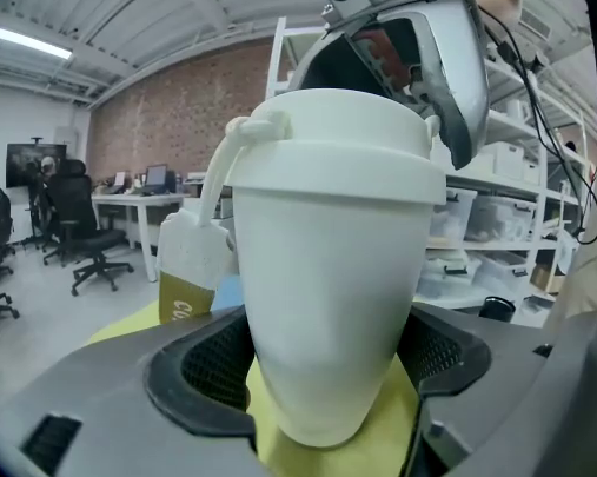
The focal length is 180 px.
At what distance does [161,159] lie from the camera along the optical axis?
181.7 cm

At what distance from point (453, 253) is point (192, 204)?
6.180 ft

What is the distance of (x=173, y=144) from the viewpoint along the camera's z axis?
173.8 centimetres

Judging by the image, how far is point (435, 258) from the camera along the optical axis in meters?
0.933

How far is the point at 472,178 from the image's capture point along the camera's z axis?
706 mm

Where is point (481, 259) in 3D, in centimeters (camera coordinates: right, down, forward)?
(126.3, 19.3, 88.2)

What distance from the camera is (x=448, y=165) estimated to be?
75.0 centimetres

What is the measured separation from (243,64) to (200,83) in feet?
1.813

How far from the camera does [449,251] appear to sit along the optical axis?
904mm

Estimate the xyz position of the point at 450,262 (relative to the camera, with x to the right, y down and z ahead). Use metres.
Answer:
(0.933, 0.174, 0.882)

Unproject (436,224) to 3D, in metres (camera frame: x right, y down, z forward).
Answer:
(0.767, -0.063, 0.824)

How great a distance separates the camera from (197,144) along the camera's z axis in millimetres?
1683

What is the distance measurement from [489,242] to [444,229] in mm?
396

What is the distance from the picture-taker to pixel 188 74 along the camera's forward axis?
148.5 centimetres

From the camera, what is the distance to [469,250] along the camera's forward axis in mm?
921

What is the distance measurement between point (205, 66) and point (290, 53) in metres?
1.304

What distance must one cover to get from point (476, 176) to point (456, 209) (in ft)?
0.945
